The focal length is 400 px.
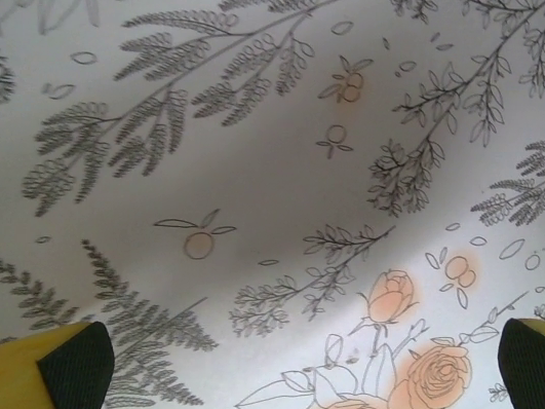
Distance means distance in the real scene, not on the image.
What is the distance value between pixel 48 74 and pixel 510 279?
0.525 feet

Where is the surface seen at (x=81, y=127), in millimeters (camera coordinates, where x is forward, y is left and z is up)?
(107, 50, 20)

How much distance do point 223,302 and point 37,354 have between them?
53 mm

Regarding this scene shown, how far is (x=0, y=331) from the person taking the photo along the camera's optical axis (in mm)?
113

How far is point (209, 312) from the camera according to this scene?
0.402 ft

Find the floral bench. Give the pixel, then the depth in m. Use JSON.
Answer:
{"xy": [274, 152], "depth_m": 0.117}

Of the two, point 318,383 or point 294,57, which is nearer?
point 294,57

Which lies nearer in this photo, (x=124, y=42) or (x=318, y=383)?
(x=124, y=42)

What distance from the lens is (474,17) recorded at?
0.120 m

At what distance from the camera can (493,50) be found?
123 mm

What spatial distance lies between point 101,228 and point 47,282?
0.020 meters

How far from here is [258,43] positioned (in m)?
0.111

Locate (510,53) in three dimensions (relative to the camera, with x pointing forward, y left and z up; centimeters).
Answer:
(12.5, -7.8, 5.0)

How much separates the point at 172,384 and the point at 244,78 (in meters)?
0.094

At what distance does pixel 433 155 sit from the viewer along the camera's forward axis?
0.126m

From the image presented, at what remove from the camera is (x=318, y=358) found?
0.132 m

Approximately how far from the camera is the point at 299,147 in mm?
118
